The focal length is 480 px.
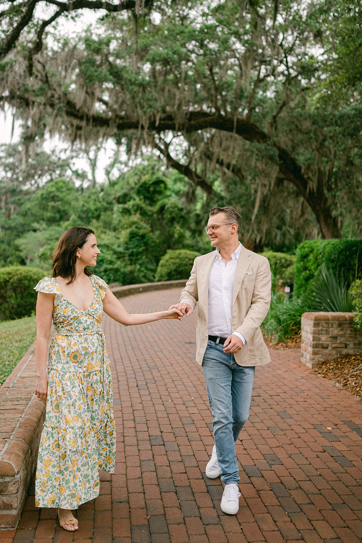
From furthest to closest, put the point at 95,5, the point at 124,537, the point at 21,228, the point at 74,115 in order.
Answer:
1. the point at 21,228
2. the point at 74,115
3. the point at 95,5
4. the point at 124,537

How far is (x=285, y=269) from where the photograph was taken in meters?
14.1

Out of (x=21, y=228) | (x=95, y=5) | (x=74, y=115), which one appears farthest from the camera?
(x=21, y=228)

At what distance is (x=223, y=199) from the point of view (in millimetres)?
17955

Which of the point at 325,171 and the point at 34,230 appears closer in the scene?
the point at 325,171

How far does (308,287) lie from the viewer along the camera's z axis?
8.32 m

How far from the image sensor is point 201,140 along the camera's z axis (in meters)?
16.2

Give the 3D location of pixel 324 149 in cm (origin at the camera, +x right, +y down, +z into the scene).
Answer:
(428, -363, 1427)

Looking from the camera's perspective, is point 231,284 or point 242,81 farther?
point 242,81

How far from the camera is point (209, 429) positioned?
4421 millimetres

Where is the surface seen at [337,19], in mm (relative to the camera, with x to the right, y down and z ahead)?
(3519, -5678, 10879)

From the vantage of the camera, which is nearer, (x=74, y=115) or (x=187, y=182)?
(x=74, y=115)

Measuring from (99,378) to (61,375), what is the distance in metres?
0.26

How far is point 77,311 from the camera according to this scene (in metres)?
2.94

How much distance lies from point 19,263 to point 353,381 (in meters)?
32.8

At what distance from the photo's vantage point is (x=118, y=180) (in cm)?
3226

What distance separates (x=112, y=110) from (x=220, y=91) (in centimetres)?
323

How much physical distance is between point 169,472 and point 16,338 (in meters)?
5.87

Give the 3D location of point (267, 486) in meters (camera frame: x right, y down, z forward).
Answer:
(0.63, 1.56, 3.39)

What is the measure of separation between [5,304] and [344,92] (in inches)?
404

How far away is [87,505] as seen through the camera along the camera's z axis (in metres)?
3.15

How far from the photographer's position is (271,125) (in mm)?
14336

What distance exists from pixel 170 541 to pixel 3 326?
9179mm
